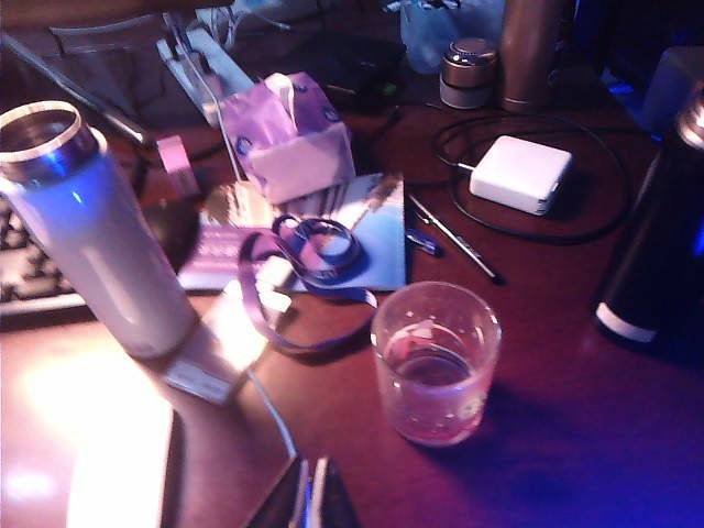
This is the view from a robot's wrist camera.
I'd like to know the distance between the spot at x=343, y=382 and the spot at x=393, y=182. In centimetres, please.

Approximately 22.0 cm.

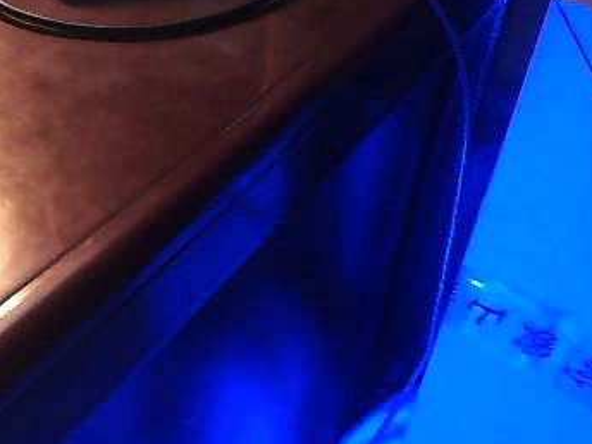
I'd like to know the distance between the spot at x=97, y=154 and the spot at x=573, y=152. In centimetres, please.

Approximately 21.9 cm.

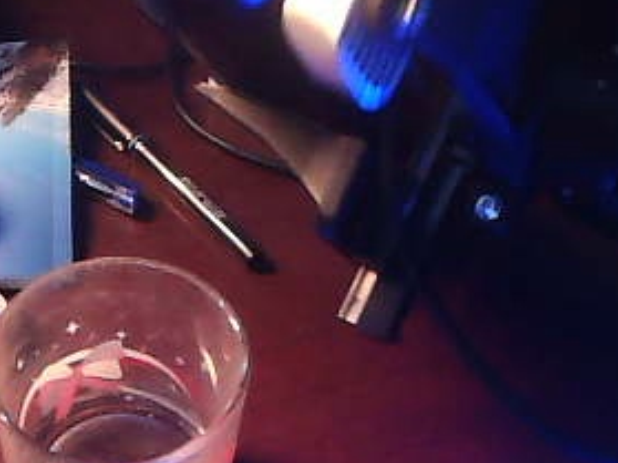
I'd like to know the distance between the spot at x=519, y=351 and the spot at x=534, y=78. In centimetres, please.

Approximately 18.1 cm.

